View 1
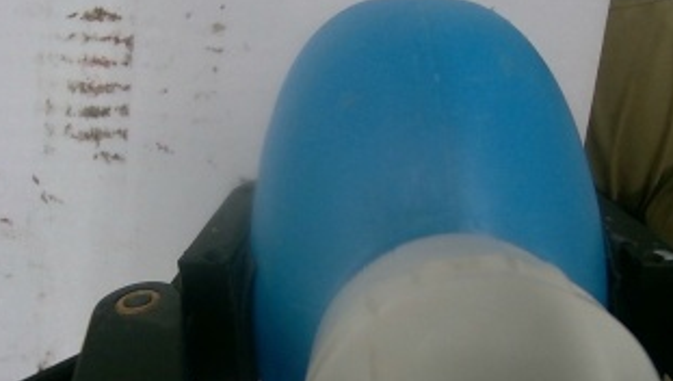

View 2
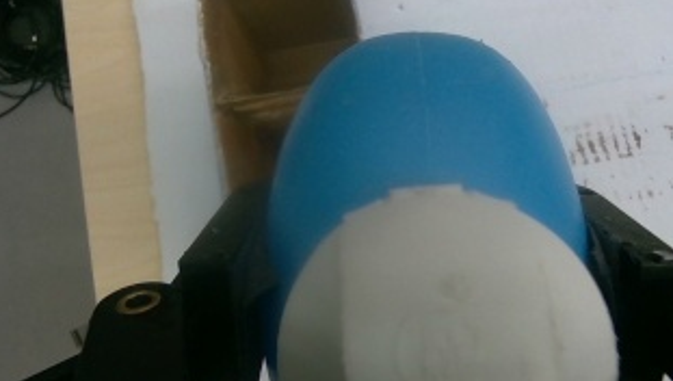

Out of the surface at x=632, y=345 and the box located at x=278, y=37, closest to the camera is the surface at x=632, y=345.
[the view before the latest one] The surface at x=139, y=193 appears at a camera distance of 23.6 centimetres.
